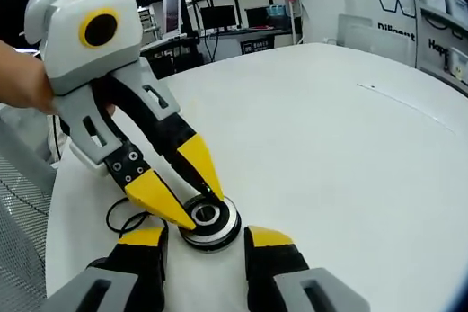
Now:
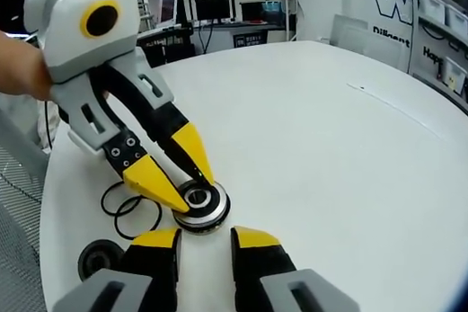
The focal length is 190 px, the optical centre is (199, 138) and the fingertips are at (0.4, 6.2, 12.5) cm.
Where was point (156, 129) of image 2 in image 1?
[162, 142]
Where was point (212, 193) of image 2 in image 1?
[221, 209]
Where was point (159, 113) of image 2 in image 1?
[164, 125]
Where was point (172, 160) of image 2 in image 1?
[179, 174]
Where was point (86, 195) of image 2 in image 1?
[93, 211]
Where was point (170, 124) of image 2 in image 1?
[176, 136]
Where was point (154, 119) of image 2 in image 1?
[159, 131]
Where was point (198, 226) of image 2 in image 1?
[207, 244]
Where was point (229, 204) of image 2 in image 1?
[240, 220]
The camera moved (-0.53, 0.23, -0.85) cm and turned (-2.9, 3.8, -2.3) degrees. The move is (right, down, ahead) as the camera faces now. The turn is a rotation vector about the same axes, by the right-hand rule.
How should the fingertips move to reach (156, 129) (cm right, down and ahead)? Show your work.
In image 1: (162, 142)
Lens distortion: too large to triangulate
Estimated depth ≈ 13.3 cm
Right of the camera = (x − centre x) × depth ÷ focal length = (156 − 199) × 13.3 ÷ 190 = -3.0 cm
Down from the camera = (y − centre y) × depth ÷ focal length = (129 − 138) × 13.3 ÷ 190 = -0.6 cm
From the fingertips = (right, down, depth) − fingertips = (-3.0, -0.6, 13.3) − (0.4, 6.2, 12.5) = (-3.4, -6.8, 0.8) cm
If I closed now, would that point be between the fingertips? no
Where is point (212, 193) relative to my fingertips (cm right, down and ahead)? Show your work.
In image 1: (221, 209)
Lens distortion: small
With the camera's turn undone = (221, 209) rotated by (2.9, -3.8, 2.3) degrees = (205, 198)
Disparity in x = 205 − 212 = -7 px, too small to triangulate
Estimated depth ≈ 13.1 cm
Right of the camera = (x − centre x) × depth ÷ focal length = (212 − 199) × 13.1 ÷ 190 = 0.9 cm
Down from the camera = (y − centre y) × depth ÷ focal length = (193 − 138) × 13.1 ÷ 190 = 3.8 cm
From the fingertips = (right, down, depth) − fingertips = (0.9, 3.8, 13.1) − (0.4, 6.2, 12.5) = (0.5, -2.4, 0.6) cm
If I closed now, would that point be between the fingertips? no
